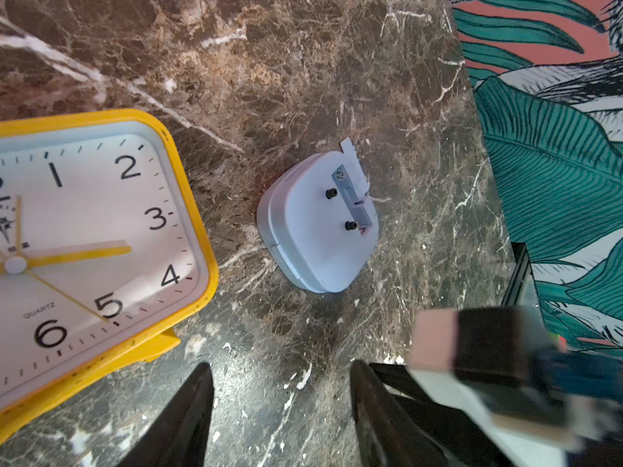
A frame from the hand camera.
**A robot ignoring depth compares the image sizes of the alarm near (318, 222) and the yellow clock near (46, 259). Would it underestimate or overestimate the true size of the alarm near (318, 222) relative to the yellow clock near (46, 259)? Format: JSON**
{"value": "underestimate"}

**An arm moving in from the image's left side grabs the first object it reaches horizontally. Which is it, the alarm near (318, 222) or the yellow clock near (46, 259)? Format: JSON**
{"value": "the yellow clock"}

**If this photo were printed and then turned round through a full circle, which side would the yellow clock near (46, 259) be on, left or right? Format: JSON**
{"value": "left"}

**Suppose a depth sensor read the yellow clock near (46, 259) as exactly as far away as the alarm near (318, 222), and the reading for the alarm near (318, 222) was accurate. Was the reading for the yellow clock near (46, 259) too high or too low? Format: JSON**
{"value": "too high"}

